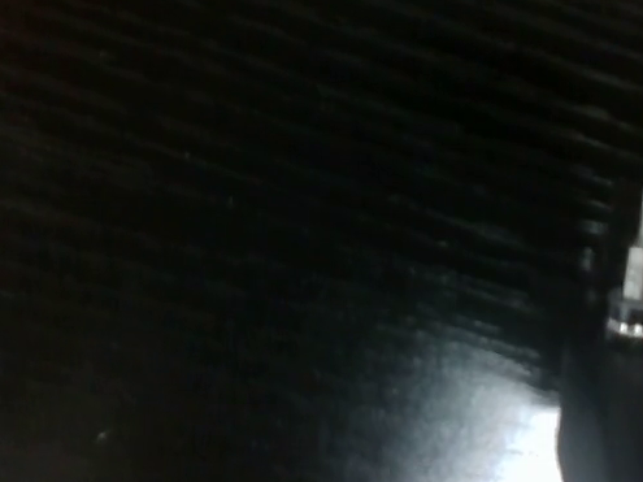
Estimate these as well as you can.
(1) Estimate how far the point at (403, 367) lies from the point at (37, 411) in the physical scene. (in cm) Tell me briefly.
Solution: About 6.3 cm apart.
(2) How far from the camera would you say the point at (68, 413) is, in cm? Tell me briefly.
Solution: It's 13.5 cm away.
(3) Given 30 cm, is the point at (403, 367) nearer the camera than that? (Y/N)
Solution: Y.
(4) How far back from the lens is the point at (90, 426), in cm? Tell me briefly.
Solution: It's 13.6 cm away.
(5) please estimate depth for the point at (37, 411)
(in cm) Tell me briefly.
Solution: Estimated at 13.5 cm.
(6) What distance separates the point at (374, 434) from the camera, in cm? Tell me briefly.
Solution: It's roughly 13.2 cm from the lens.
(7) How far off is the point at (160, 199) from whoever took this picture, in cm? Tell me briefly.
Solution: The point at (160, 199) sits about 12.2 cm away.
